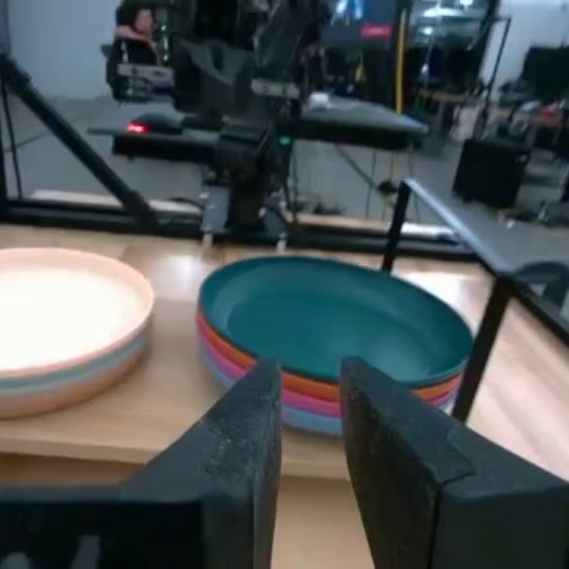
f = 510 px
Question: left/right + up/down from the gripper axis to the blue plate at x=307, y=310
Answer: Right by 0.021 m, down by 0.110 m.

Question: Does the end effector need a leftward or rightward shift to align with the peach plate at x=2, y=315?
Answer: Left.

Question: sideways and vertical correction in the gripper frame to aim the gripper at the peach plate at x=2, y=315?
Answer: Left by 0.219 m, down by 0.105 m.

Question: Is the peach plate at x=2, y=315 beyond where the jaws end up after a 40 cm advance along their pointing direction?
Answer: No.

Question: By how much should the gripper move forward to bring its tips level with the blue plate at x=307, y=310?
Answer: 0.292 m.

